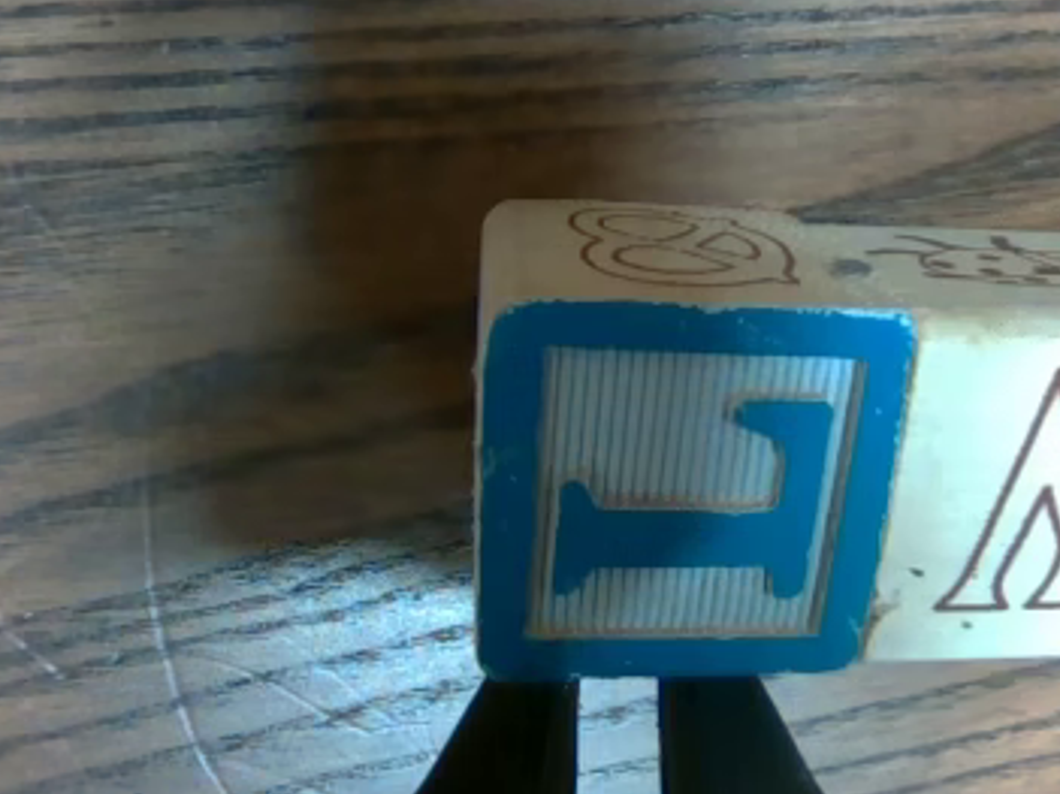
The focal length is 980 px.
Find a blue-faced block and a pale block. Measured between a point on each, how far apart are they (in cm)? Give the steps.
Blue-faced block: at (687, 433), depth ≈ 6.7 cm
Pale block: at (862, 442), depth ≈ 6.9 cm
Gap in the image plane ≈ 1.3 cm
Depth gap = 6.9 - 6.7 = 0.2 cm
Distance = √(gap in the image plane² + depth gap²) = √(1.3² + 0.2²) = 1.3 cm
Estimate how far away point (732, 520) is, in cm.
7.0
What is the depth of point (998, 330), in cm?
6.9
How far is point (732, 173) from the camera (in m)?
0.093
